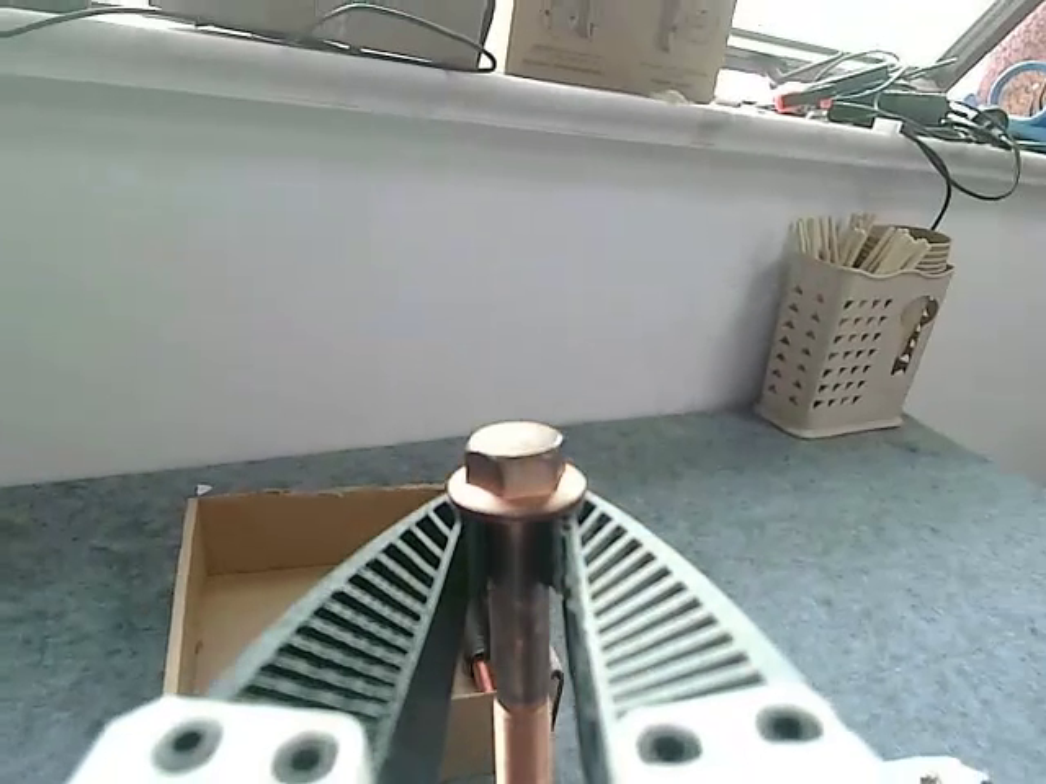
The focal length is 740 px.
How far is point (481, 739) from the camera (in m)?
0.296
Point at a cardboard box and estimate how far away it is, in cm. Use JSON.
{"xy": [247, 523], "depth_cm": 38.4}
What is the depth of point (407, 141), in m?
0.455
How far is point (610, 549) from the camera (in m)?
0.107
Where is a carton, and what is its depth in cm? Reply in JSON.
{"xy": [613, 40], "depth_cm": 49.0}
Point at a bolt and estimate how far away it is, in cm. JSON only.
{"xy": [518, 474], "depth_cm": 11.3}
